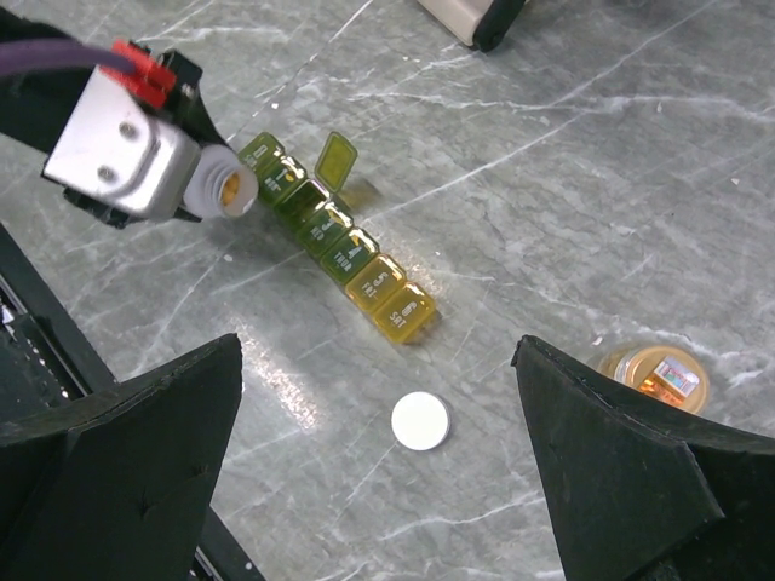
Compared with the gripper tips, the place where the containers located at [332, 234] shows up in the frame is higher.
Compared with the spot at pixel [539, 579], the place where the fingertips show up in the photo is higher.
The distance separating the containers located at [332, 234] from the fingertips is 8.5 in.
